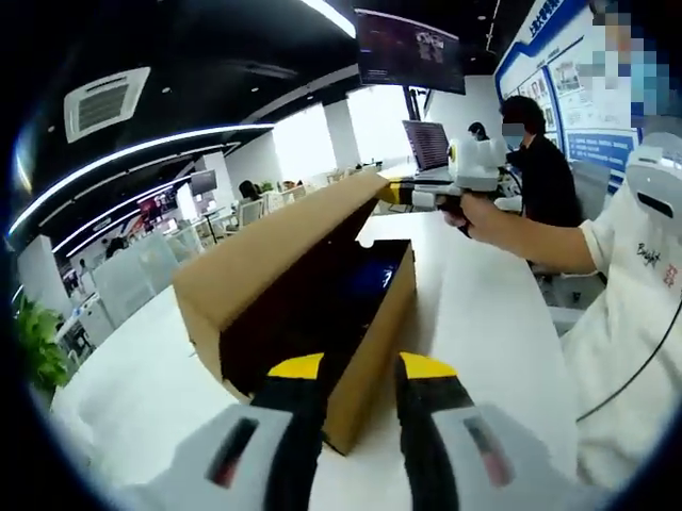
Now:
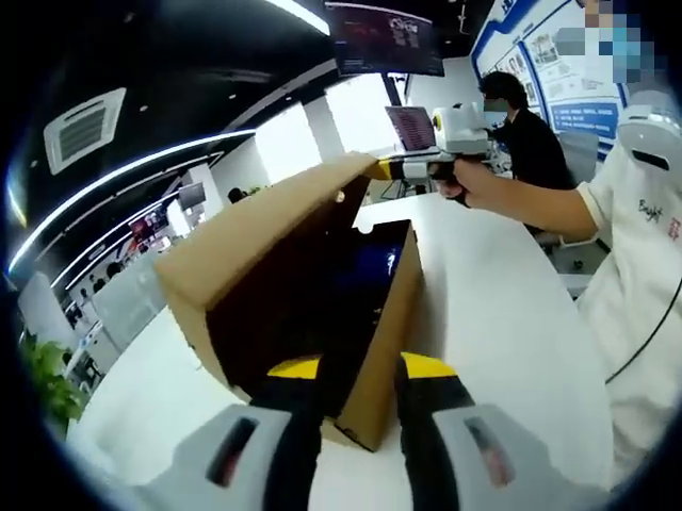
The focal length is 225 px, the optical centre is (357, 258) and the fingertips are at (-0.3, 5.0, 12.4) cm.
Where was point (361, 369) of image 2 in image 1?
[342, 378]
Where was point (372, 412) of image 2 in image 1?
[347, 417]
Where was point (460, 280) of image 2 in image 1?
[453, 301]
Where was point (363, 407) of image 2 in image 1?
[339, 411]
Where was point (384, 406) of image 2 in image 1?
[360, 411]
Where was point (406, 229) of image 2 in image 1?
[405, 248]
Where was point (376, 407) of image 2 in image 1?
[352, 412]
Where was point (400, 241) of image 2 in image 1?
[397, 259]
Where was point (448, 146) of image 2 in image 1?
[458, 180]
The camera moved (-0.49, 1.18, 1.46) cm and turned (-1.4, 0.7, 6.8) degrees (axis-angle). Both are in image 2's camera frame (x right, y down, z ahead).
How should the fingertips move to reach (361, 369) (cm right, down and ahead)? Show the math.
Match in image 1: (342, 378)
Lens distortion: small
Without the rotation = (342, 378) rotated by (1.4, -0.7, -6.8) degrees = (353, 372)
Disparity in x = 353 - 361 = -8 px, too small to triangulate
Depth by eye ≈ 13.9 cm
Right of the camera ≈ 0.3 cm
Down from the camera ≈ 7.5 cm
Offset = (right, down, depth) - fingertips = (0.3, 7.5, 13.9) - (-0.3, 5.0, 12.4) = (0.6, 2.5, 1.5) cm
Between the fingers? no
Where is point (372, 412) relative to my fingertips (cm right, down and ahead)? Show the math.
Match in image 1: (347, 417)
Lens distortion: too large to triangulate
Depth by eye ≈ 14.7 cm
Right of the camera ≈ 1.2 cm
Down from the camera ≈ 12.2 cm
Offset = (right, down, depth) - fingertips = (1.2, 12.2, 14.7) - (-0.3, 5.0, 12.4) = (1.5, 7.2, 2.3) cm
Between the fingers? no
